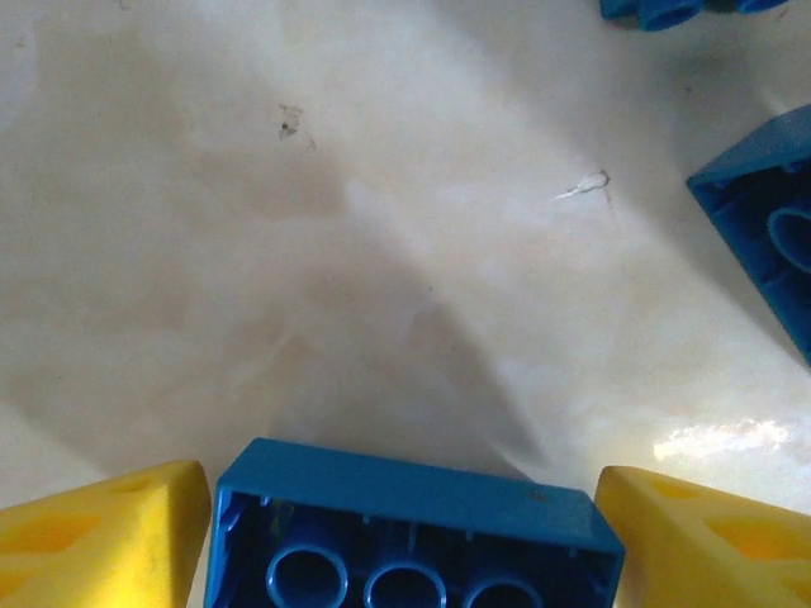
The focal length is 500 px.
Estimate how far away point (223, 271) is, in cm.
9.6
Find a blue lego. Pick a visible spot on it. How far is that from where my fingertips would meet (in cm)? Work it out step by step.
Where the fingertips would meet: pixel (401, 490), depth ≈ 9.4 cm
Blue lego: pixel (322, 528), depth ≈ 8.2 cm
Ahead = object depth − fingertip depth = 8.2 − 9.4 = -1.2 cm
Right of the fingertips ≈ -1.3 cm
Down from the fingertips ≈ 0.2 cm
Straight-line distance = √(ahead² + right² + down²) = √((-1.2)² + (-1.3)² + 0.2²) = 1.8 cm
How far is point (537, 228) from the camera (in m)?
0.093
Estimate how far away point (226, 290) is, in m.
0.097
